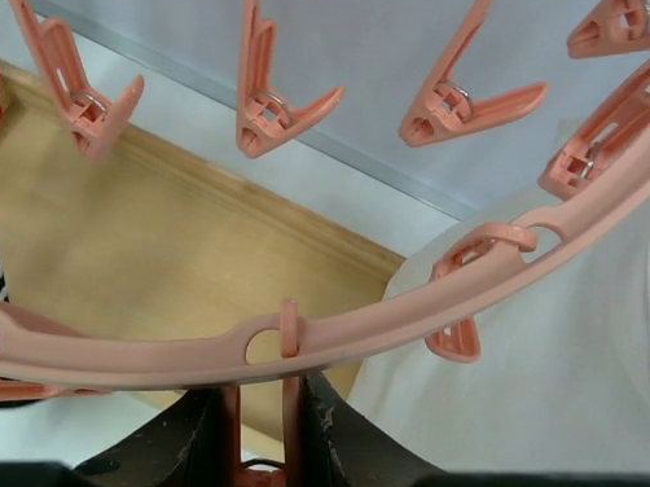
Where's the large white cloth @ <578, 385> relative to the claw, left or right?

right

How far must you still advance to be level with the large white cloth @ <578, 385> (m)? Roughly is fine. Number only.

0.03

